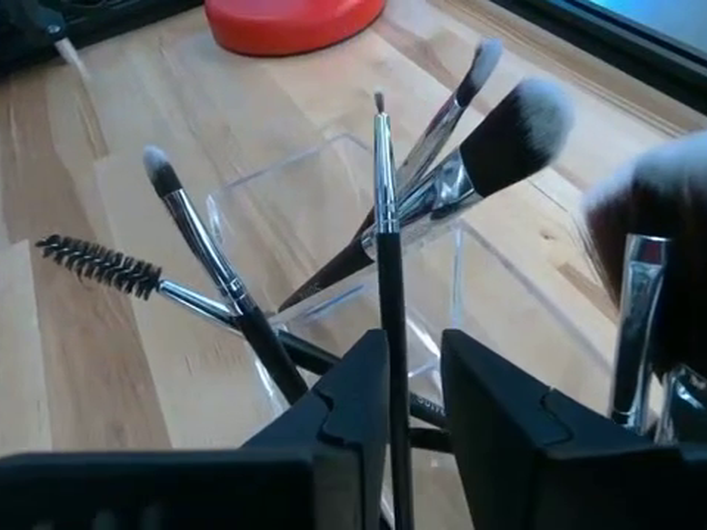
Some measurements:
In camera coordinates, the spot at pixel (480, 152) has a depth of 11 cm.
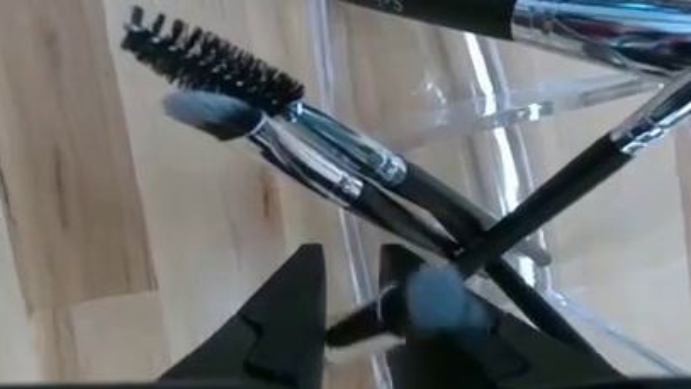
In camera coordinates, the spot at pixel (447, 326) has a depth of 7 cm.
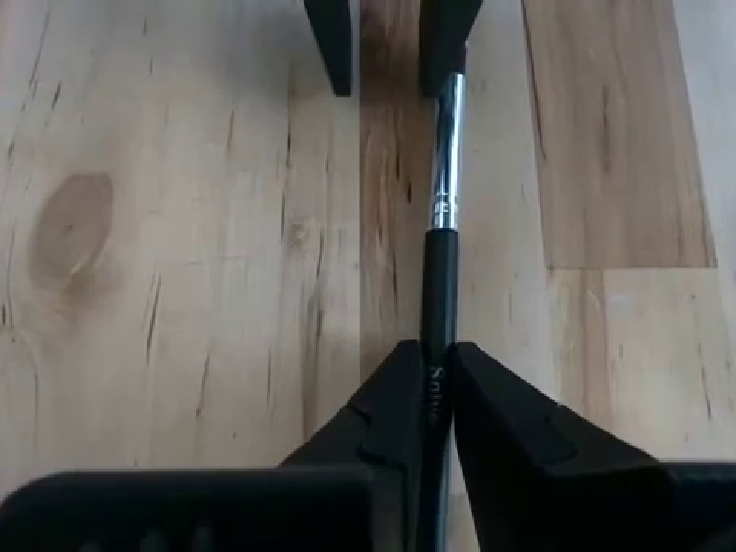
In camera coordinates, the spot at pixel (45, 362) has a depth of 9 cm.
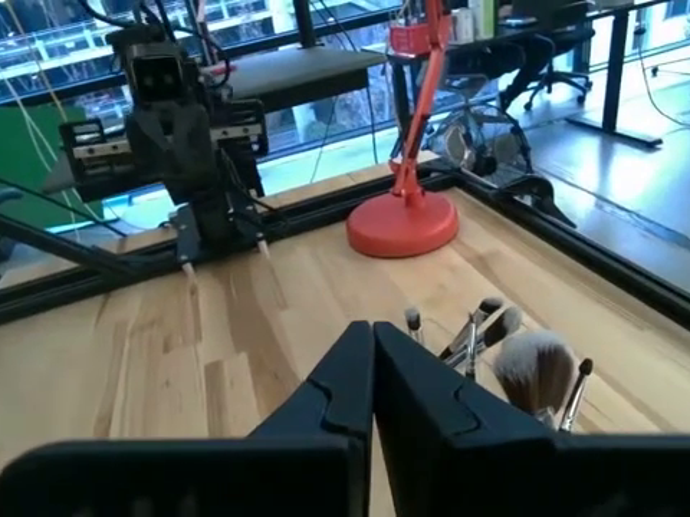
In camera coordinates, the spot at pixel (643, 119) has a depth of 302 cm.
